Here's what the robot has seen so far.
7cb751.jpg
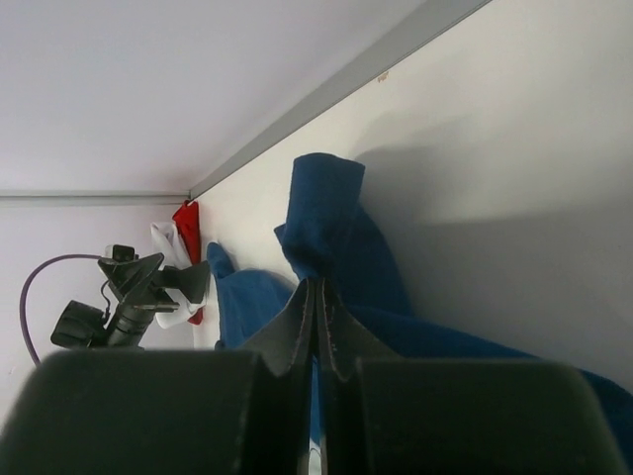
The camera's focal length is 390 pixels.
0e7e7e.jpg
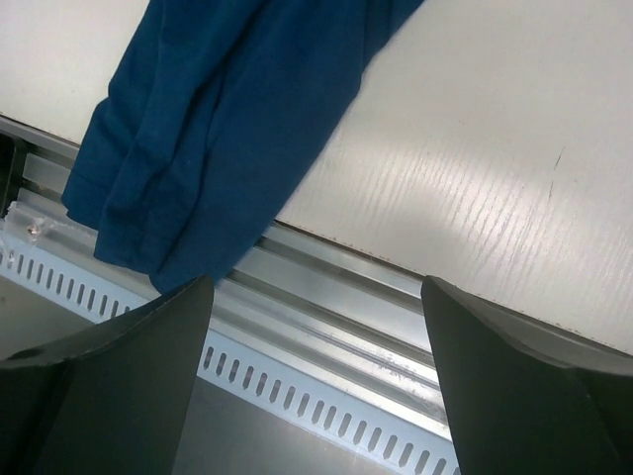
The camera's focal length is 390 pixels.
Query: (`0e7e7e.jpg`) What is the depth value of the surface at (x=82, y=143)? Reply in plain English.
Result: I'd estimate 28.1 cm.
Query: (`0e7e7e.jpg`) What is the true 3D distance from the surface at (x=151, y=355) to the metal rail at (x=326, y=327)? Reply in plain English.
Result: Estimated: 17.3 cm.
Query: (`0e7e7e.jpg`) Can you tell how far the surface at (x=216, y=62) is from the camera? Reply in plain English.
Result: I'd say 24.2 cm.
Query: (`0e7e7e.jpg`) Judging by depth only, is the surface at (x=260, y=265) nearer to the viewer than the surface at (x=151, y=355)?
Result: No.
